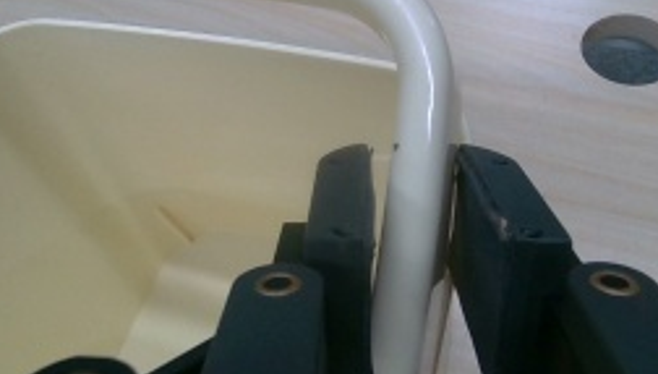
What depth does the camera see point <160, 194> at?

24.3cm

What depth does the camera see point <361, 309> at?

7.6cm

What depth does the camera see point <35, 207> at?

20.6cm

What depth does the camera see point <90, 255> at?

23.5cm

